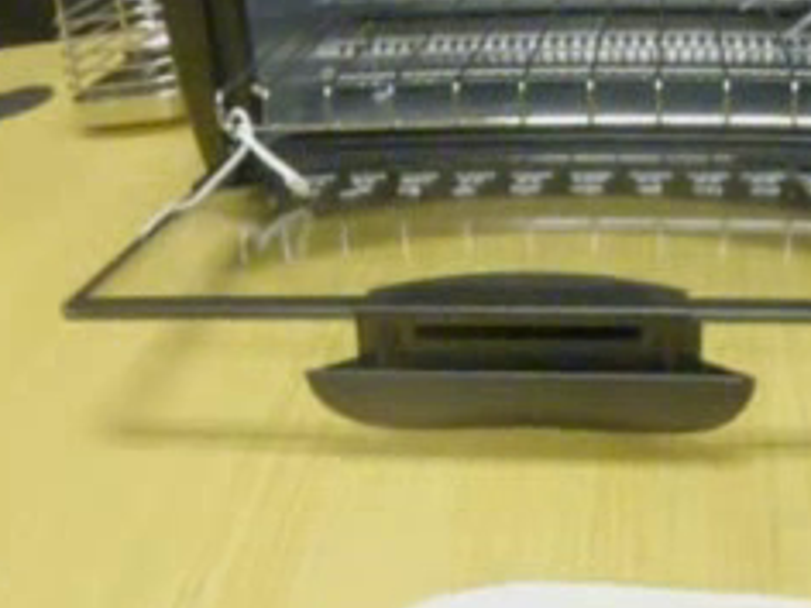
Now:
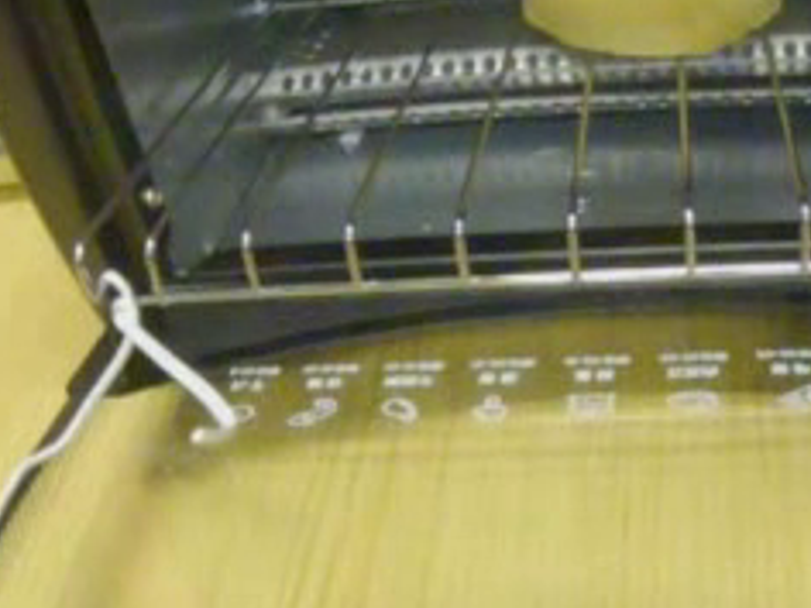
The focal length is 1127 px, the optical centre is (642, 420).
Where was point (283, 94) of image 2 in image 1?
[332, 57]
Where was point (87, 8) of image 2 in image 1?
out of view
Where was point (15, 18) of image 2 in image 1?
out of view
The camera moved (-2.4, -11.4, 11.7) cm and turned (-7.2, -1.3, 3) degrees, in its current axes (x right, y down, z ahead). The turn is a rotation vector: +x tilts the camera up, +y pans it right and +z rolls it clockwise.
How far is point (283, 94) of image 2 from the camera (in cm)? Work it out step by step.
Same point in image 1: (332, 57)
Lens distortion: too large to triangulate
Depth by eye ≈ 30.7 cm
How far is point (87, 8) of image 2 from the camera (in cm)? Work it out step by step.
Same point in image 1: out of view, so can't triangulate
Depth by eye ≈ 20.5 cm
